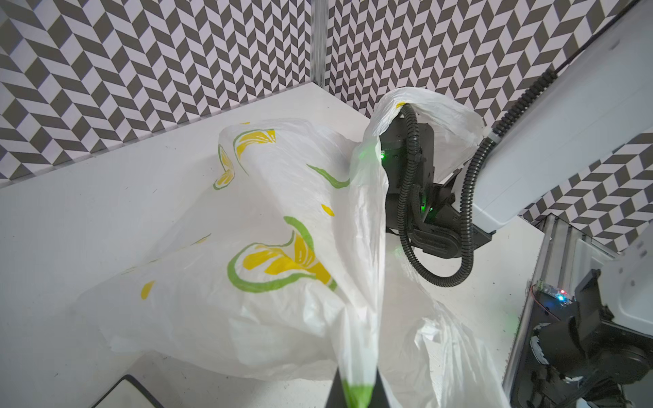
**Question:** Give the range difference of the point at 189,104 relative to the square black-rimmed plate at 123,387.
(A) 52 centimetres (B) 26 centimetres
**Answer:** B

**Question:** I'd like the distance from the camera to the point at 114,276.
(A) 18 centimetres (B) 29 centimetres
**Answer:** B

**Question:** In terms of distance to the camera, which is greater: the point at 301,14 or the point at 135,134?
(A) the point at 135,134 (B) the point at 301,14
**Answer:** B

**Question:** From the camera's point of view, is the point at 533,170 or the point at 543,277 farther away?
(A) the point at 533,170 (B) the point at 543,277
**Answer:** B

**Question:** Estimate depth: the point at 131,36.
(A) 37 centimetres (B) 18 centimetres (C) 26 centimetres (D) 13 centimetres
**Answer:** A

